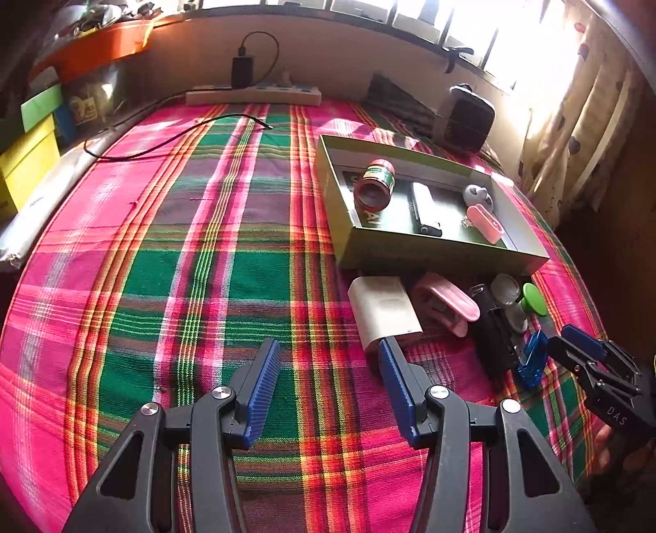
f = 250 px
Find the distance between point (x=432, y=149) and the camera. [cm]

37.6

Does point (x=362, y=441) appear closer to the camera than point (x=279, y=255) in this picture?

yes

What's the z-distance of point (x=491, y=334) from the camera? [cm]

14.2

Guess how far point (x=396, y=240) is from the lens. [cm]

14.9

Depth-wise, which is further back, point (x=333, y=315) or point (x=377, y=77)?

point (x=377, y=77)

